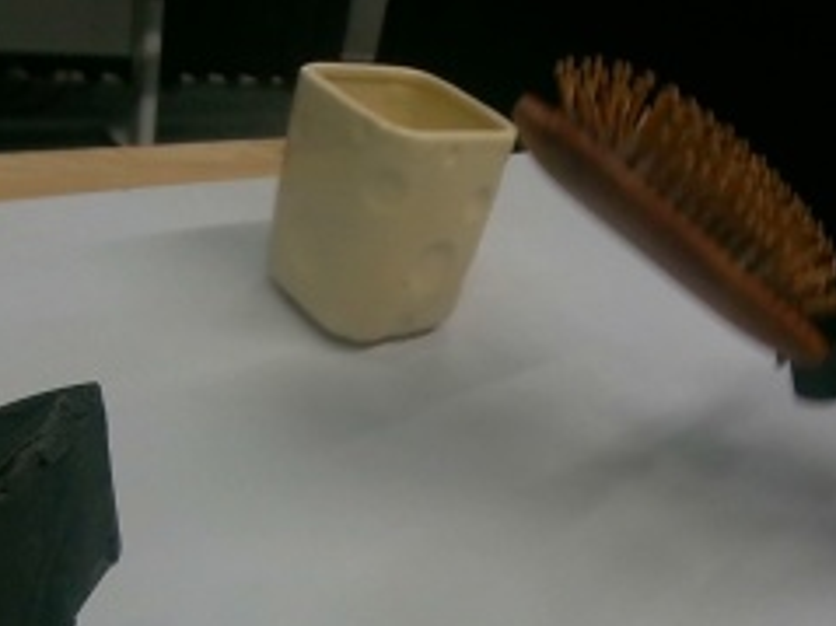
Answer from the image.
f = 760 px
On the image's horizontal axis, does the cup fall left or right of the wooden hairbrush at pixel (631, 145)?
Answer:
left
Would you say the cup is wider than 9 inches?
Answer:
No
